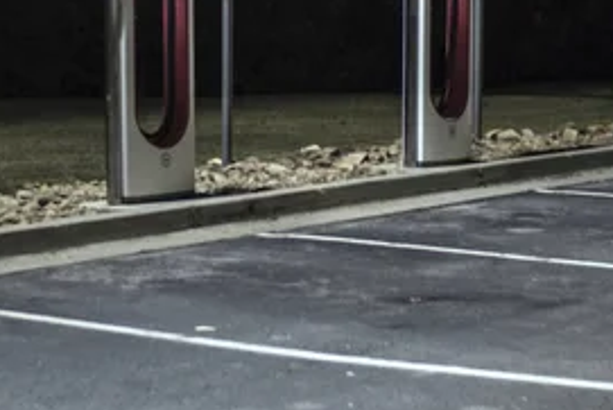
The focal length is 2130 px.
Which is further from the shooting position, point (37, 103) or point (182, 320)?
point (37, 103)

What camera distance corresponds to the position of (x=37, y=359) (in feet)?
27.8

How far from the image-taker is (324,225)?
41.9 ft

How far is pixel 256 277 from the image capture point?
10.7m

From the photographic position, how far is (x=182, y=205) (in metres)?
12.7

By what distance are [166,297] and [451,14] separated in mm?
5554

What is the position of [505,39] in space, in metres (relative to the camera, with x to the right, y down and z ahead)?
(2.91, -2.41, 31.13)

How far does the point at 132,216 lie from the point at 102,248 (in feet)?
1.55

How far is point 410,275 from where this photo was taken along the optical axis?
35.4ft

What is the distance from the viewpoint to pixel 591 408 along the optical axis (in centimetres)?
759

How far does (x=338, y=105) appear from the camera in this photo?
2331cm

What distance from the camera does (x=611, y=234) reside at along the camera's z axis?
40.8 ft

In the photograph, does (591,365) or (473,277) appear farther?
(473,277)

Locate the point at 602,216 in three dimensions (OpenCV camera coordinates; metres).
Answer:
(1.84, 0.07, 13.31)

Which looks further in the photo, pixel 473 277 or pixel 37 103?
pixel 37 103

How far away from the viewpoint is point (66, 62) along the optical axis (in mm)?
27535

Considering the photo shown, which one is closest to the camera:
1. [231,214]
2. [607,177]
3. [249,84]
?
[231,214]

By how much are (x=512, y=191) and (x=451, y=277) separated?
13.0 ft

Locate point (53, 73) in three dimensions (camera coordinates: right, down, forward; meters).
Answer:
(-3.28, -1.69, 27.41)

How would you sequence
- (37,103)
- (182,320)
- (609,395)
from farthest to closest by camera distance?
(37,103) → (182,320) → (609,395)

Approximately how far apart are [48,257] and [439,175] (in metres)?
3.99

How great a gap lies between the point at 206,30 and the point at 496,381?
834 inches

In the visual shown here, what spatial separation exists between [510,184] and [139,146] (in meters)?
3.41
